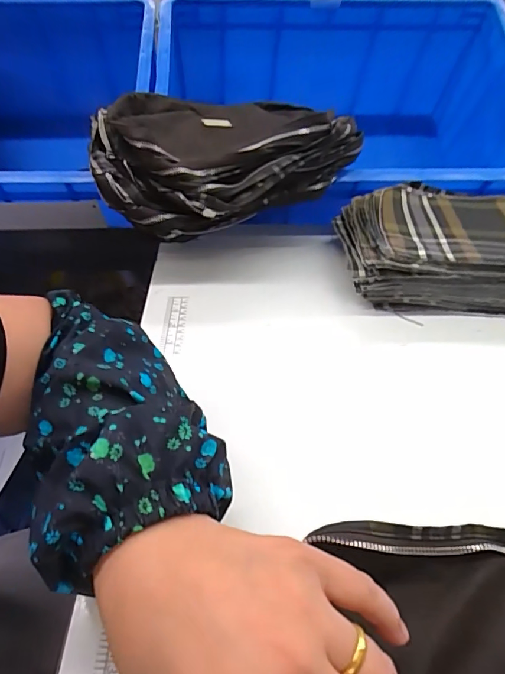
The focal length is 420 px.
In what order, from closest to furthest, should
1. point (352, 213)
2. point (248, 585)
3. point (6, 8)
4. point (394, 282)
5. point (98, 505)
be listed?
point (248, 585), point (98, 505), point (394, 282), point (352, 213), point (6, 8)

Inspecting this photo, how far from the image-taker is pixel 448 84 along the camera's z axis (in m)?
0.823

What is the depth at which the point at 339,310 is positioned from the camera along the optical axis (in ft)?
1.497

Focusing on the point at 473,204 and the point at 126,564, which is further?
the point at 473,204

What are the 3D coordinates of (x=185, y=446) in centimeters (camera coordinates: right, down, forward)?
(-3.5, 5.6, 21.2)

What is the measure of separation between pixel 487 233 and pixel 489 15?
450 millimetres

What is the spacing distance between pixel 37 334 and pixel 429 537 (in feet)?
0.933

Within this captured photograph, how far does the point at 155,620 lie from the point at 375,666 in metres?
0.087

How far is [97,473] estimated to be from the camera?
0.186 metres

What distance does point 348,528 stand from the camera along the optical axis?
0.242 m

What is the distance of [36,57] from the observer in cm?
71.9

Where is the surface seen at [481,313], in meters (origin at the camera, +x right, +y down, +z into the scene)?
(0.238, -0.024, 0.457)

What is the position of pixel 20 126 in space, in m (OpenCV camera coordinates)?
(-0.417, -0.376, 0.756)

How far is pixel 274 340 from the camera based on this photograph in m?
0.458

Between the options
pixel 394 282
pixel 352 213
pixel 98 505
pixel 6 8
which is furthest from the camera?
pixel 6 8

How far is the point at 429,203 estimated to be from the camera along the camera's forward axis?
53.1cm

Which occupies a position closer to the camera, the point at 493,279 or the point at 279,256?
the point at 493,279

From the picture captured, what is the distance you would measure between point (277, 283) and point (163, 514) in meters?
0.341

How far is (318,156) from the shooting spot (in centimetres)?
49.5

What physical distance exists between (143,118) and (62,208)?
0.521 feet

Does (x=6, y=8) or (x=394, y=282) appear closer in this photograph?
(x=394, y=282)

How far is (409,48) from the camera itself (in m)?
0.766

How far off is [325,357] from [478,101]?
0.572m
